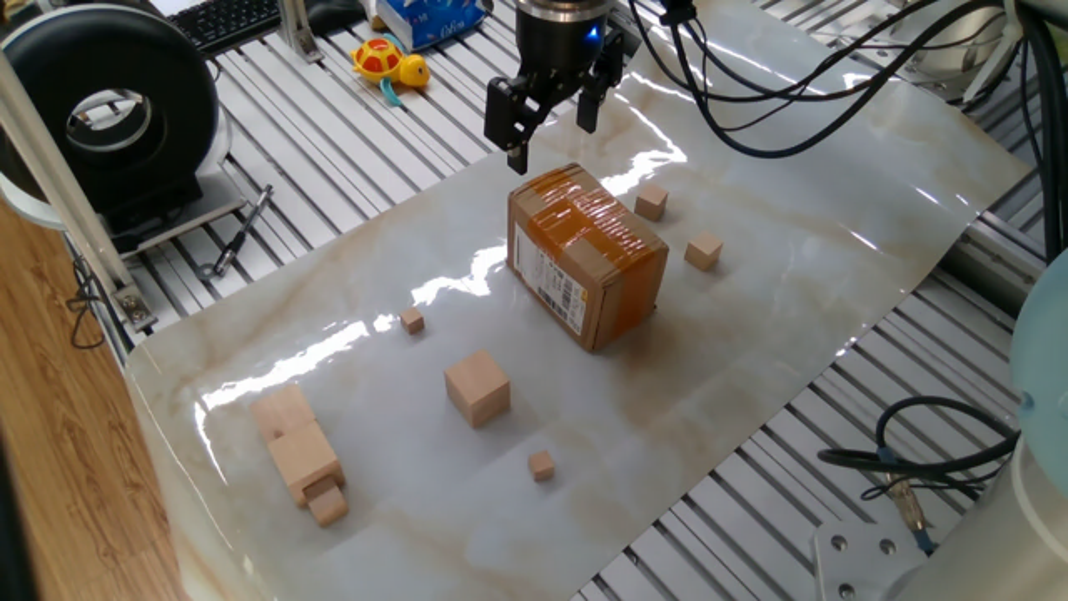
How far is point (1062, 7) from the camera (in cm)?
34.8
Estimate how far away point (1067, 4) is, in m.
0.345
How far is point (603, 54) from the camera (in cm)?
70.0
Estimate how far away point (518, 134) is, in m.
0.679
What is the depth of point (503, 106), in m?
0.642
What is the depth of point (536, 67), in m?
0.641
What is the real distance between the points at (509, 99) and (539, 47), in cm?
4.8
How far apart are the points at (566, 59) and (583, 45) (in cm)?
1.7
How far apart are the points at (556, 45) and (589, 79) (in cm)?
7.9
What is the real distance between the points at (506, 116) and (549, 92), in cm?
4.5
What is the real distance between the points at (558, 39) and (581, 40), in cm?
1.9
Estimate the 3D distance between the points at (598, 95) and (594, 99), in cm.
0.9
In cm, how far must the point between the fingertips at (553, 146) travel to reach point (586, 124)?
4.3
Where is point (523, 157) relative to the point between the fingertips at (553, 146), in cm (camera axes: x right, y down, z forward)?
-2.8, 1.9, -4.0
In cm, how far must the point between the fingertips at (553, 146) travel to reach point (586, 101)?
5.3
